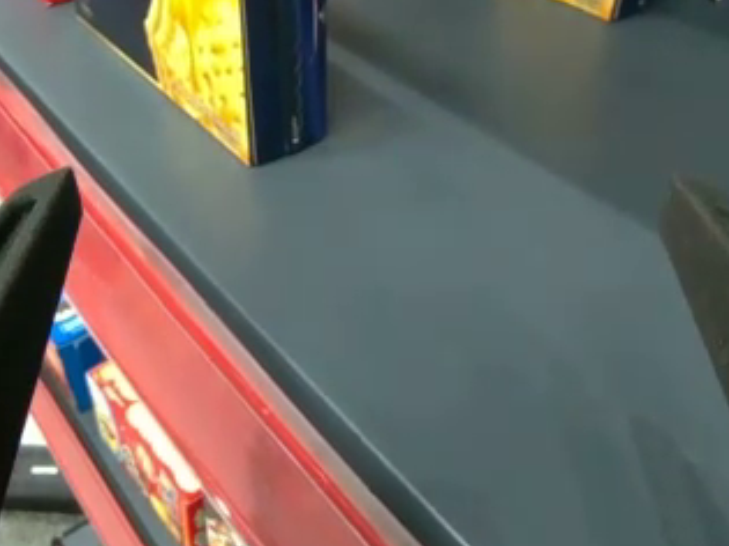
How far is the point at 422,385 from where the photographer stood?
22.4 centimetres

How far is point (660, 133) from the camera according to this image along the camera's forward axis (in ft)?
1.05

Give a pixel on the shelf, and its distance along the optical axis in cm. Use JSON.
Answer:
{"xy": [512, 348], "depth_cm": 23.6}

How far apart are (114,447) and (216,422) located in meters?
0.40

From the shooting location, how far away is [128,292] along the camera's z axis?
0.845ft

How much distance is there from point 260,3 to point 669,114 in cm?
18.9

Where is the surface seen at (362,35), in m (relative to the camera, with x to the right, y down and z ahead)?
(-0.001, -0.117, 0.368)

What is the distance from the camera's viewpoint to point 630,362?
23.3cm

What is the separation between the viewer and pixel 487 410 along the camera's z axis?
0.22m

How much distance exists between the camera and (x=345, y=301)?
24.5 centimetres

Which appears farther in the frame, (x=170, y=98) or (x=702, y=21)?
(x=702, y=21)

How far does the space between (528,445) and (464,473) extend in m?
0.02

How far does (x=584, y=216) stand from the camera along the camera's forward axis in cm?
28.0

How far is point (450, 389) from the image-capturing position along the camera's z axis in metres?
0.22

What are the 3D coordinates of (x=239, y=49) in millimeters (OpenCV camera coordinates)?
(-43, -77, 256)

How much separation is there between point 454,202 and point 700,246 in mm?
170

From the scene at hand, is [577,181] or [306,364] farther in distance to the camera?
[577,181]

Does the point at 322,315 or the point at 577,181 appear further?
the point at 577,181
